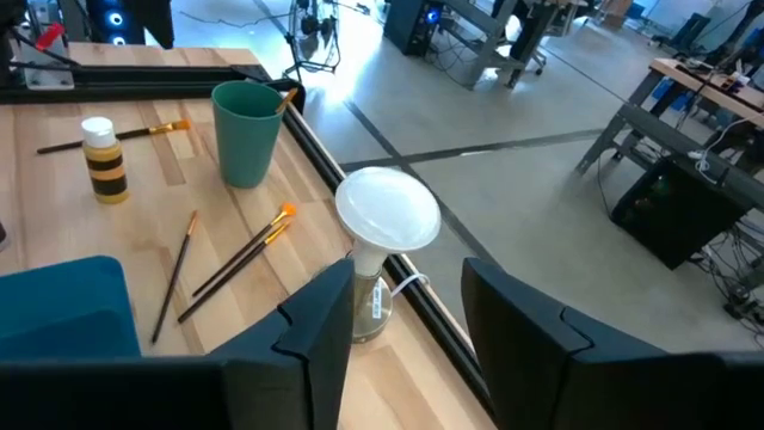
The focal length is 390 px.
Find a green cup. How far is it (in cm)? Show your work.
Position in the image: (245, 102)
Edge pixels: (245, 81), (253, 186)
Span in pixels = √((253 − 245)² + (186 − 81)²) = 105 px
Real span ≈ 13.6 cm
Depth = focal length × real span / span in pixels = 390 × 13.6 / 105 = 50.5 cm
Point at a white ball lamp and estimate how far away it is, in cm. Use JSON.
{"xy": [388, 210], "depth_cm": 32.4}
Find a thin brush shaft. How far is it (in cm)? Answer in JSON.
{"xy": [258, 249], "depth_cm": 46.4}
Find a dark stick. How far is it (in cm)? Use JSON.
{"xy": [192, 225], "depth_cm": 46.1}
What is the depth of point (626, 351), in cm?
5.8
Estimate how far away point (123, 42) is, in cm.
213.4
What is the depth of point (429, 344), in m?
0.44
